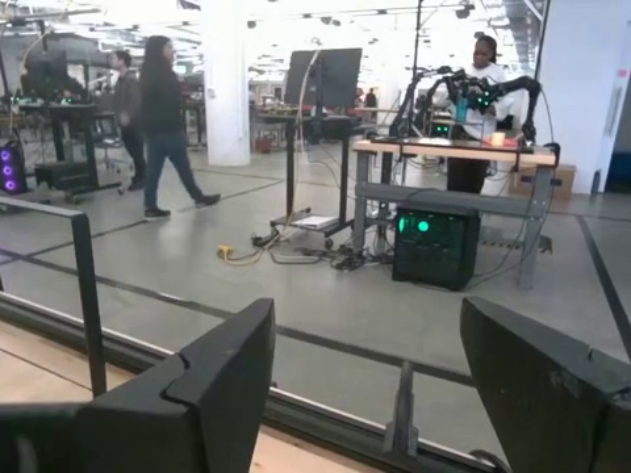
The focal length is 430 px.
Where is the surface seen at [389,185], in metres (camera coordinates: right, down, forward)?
(0.508, -0.344, 2.896)

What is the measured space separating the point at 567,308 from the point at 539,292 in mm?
229

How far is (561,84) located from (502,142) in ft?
10.76

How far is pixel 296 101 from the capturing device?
9.976 ft

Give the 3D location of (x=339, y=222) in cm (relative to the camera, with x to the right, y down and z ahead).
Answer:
(19.9, -11.0, 344.4)

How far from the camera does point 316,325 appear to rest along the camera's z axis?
2.22 m

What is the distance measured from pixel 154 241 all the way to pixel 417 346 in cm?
227.3

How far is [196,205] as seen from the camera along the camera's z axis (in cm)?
439.3

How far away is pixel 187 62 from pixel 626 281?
16.137 feet

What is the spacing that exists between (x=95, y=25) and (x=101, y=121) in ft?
3.36

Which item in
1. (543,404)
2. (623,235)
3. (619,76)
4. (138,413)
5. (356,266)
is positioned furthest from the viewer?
(619,76)

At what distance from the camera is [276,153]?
606.3 cm

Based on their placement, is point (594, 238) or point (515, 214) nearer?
point (515, 214)

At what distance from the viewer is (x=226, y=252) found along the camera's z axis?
10.273 feet

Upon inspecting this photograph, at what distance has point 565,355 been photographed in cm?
7.0

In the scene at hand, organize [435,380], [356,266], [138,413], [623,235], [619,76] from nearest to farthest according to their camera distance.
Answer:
[138,413] → [435,380] → [356,266] → [623,235] → [619,76]

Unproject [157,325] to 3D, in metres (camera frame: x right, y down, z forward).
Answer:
(-0.810, 0.455, 2.200)

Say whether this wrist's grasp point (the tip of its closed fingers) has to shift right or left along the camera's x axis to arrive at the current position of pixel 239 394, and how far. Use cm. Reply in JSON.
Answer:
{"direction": "left", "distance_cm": 2.7}

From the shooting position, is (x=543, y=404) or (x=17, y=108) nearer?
(x=543, y=404)

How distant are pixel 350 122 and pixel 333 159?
187.8 cm

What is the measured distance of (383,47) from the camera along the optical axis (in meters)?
4.49

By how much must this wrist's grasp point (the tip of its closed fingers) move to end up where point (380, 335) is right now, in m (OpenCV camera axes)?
(0.315, 0.480, 2.025)

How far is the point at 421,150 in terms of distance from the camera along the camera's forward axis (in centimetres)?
260.2

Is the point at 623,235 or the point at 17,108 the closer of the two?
the point at 623,235

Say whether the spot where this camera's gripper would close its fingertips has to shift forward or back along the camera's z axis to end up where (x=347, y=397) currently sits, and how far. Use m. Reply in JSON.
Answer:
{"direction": "forward", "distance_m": 1.580}

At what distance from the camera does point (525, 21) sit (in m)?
3.89

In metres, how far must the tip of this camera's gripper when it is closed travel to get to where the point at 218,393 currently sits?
0.05
